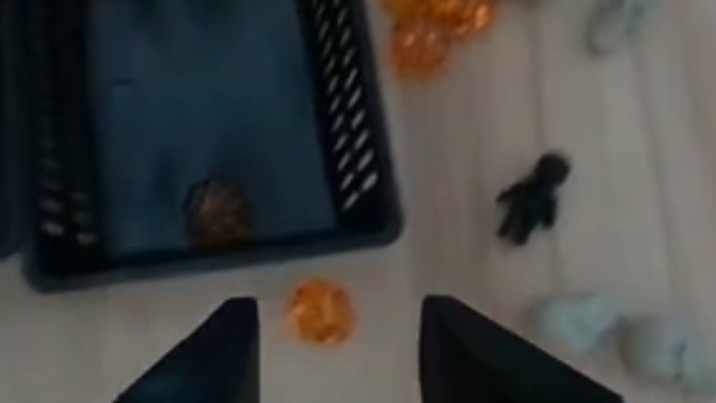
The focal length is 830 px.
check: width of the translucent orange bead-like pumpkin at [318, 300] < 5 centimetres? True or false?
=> True
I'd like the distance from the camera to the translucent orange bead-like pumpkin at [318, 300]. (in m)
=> Roughly 0.279 metres
